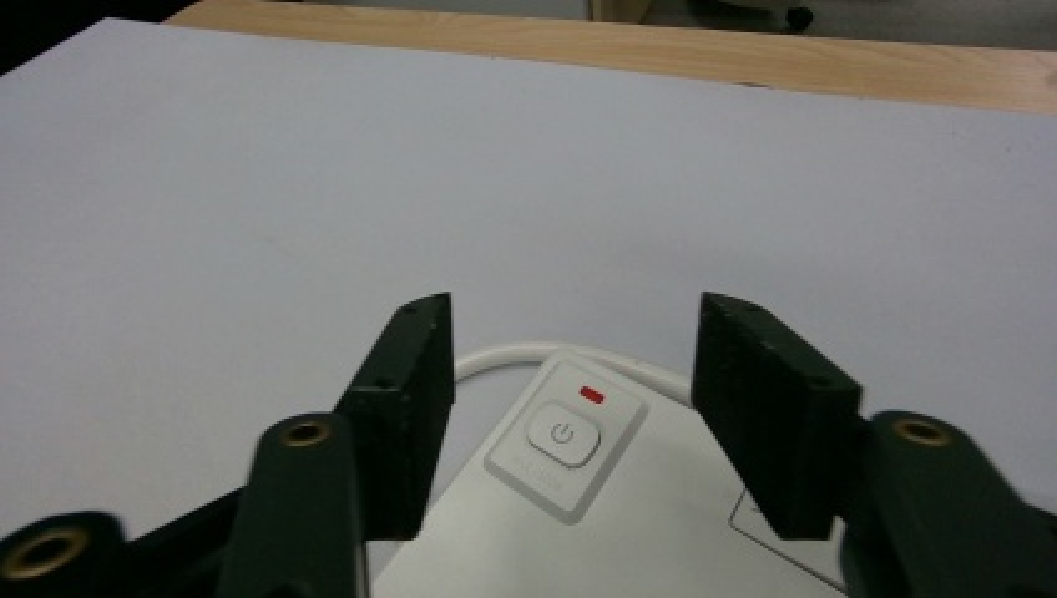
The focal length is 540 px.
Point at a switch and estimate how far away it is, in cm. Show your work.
Location: (562, 432)
Endpoints: (534, 416), (591, 452)
Size in pixels = √((591 - 534)² + (452 - 416)²) = 67 px
Real size ≈ 1.8 cm
Distance from the camera = focal length × real size / size in pixels = 540 × 1.8 / 67 = 14.5 cm
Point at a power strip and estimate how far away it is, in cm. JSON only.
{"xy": [597, 504], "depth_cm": 13.0}
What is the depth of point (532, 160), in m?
0.26
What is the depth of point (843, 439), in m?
0.07
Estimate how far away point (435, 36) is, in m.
0.40
